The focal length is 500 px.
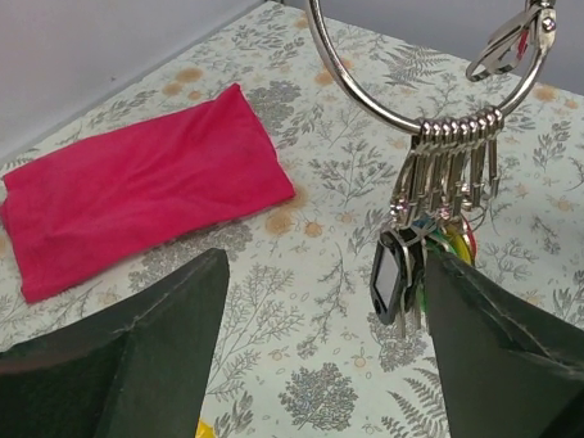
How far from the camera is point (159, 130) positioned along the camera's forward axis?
2.109ft

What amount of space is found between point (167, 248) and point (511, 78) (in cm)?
52.8

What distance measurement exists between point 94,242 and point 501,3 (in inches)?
24.95

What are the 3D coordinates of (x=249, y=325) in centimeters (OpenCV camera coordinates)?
(-3.8, 9.7, 46.5)

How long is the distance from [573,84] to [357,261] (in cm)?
47.6

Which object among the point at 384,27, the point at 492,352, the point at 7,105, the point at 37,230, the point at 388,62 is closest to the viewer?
the point at 492,352

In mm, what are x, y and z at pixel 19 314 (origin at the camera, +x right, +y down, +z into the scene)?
(-255, 89, 494)

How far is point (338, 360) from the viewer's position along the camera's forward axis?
0.434 meters

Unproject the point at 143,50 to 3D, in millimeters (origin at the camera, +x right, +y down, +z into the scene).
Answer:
(-227, -259, 778)

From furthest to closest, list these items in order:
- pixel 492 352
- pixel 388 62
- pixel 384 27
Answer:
pixel 384 27
pixel 388 62
pixel 492 352

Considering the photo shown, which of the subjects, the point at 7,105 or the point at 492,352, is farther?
the point at 7,105

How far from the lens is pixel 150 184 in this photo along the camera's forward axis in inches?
22.54

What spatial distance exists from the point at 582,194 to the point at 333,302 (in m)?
0.314

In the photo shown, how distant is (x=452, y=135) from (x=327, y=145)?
0.478 m

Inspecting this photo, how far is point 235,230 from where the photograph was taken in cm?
54.2

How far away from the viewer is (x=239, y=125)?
636 mm

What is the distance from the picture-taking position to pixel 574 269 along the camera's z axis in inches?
18.60

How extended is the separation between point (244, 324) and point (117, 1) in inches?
20.00

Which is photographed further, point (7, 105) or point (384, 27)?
point (384, 27)

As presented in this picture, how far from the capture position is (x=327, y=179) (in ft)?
1.911

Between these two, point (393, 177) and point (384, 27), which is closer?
point (393, 177)

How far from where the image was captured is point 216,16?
0.859 metres

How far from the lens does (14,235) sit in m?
0.528
